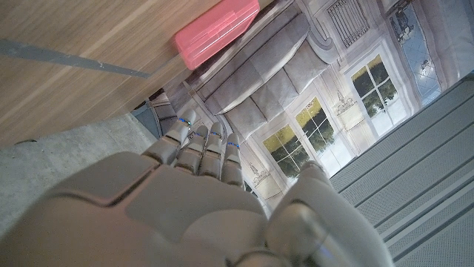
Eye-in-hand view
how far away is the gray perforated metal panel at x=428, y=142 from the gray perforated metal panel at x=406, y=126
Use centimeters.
28.8 cm

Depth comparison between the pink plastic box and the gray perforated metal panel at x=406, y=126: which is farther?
the gray perforated metal panel

